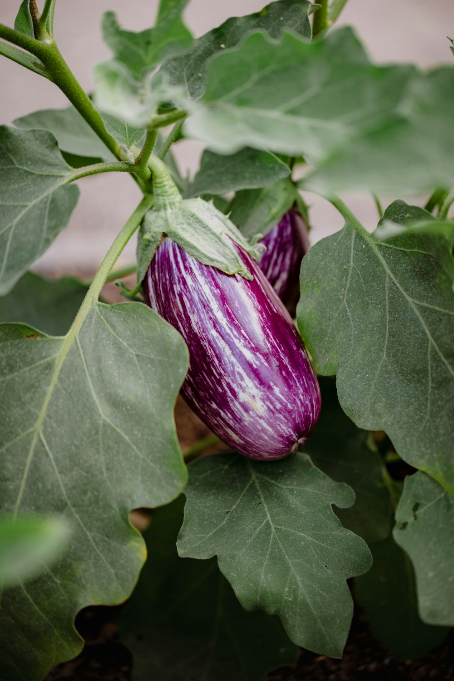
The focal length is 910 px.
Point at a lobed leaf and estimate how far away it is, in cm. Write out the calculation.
Location: (293, 95)
Edge pixels: (180, 106), (411, 79)
Apparent size = sqrt((411 - 180)^2 + (106 - 79)^2) = 233 px
Real size ≈ 9.6 cm
Distance from the camera = focal length * real size / apparent size = 910 * 9.6 / 233 = 37.5 cm
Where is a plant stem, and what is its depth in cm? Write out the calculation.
Location: (99, 170)
Edge pixels: (65, 177), (133, 166)
Apparent size = sqrt((133 - 65)^2 + (177 - 166)^2) = 69 px
Real size ≈ 3.9 cm
Distance from the camera = focal length * real size / apparent size = 910 * 3.9 / 69 = 51.4 cm
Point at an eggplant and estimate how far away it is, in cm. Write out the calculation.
Location: (237, 351)
Edge pixels: (167, 237), (294, 449)
Apparent size = sqrt((294 - 167)^2 + (449 - 237)^2) = 247 px
Real size ≈ 13.4 cm
Distance from the camera = focal length * real size / apparent size = 910 * 13.4 / 247 = 49.4 cm
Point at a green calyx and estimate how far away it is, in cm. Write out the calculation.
Location: (194, 235)
Edge pixels: (142, 222), (262, 251)
Apparent size = sqrt((262 - 142)^2 + (251 - 222)^2) = 123 px
Real size ≈ 6.8 cm
Distance from the camera = focal length * real size / apparent size = 910 * 6.8 / 123 = 50.3 cm
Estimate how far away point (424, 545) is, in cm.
46.0
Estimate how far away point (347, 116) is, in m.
0.368
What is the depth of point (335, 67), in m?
0.375
